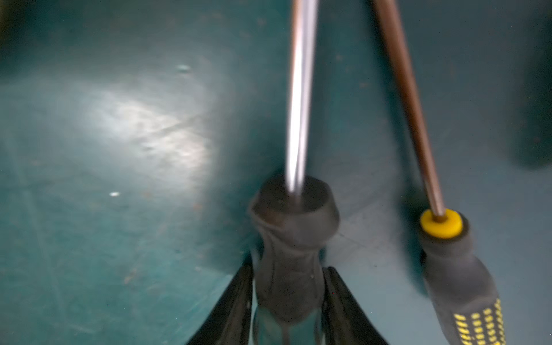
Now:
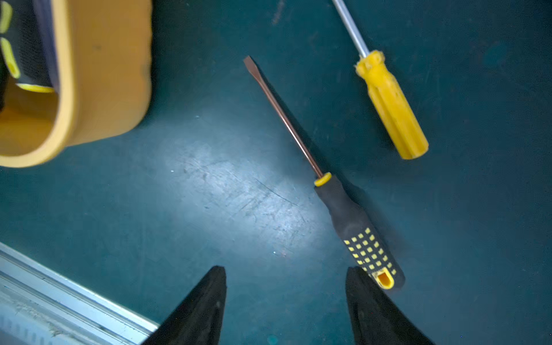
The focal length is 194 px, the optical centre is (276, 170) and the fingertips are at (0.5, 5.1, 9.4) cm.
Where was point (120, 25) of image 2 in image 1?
out of view
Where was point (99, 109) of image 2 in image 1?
out of view
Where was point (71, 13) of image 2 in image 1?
out of view
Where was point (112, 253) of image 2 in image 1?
out of view
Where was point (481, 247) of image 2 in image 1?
out of view
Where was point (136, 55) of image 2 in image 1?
out of view
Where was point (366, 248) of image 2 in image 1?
[487, 325]
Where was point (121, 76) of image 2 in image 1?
out of view
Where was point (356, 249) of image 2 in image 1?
[471, 326]
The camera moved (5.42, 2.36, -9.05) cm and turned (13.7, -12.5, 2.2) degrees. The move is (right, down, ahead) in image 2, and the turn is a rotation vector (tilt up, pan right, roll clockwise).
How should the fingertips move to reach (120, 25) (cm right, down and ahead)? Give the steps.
In image 1: out of view, so can't triangulate
Depth by eye ≈ 11.2 cm
Right of the camera ≈ -9.1 cm
Down from the camera ≈ -7.8 cm
Offset = (right, down, depth) − fingertips = (-9.1, -7.8, 11.2) − (0.5, 5.1, 9.4) = (-9.6, -12.9, 1.8) cm
Between the fingers? no
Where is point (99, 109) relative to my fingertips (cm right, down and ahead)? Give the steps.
In image 1: out of view, so can't triangulate
Depth by eye ≈ 10.8 cm
Right of the camera ≈ -10.0 cm
Down from the camera ≈ -3.2 cm
Offset = (right, down, depth) − fingertips = (-10.0, -3.2, 10.8) − (0.5, 5.1, 9.4) = (-10.5, -8.3, 1.4) cm
Between the fingers? no
